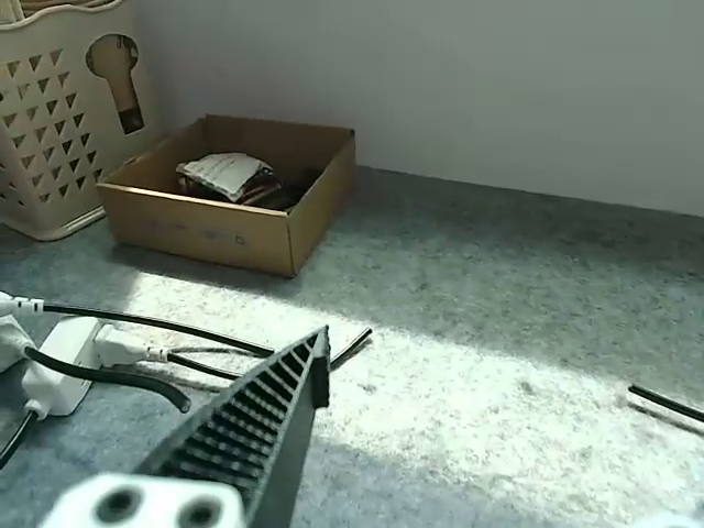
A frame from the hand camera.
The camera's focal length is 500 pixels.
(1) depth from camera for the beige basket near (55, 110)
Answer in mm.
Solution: 365
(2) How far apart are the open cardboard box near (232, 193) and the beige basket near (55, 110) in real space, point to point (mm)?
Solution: 138
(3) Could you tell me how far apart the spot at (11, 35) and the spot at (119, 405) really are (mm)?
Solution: 251
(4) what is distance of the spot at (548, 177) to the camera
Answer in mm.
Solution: 431
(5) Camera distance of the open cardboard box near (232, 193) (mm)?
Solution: 394
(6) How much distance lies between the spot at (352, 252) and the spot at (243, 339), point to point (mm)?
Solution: 110
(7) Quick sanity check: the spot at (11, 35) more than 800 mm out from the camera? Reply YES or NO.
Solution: NO
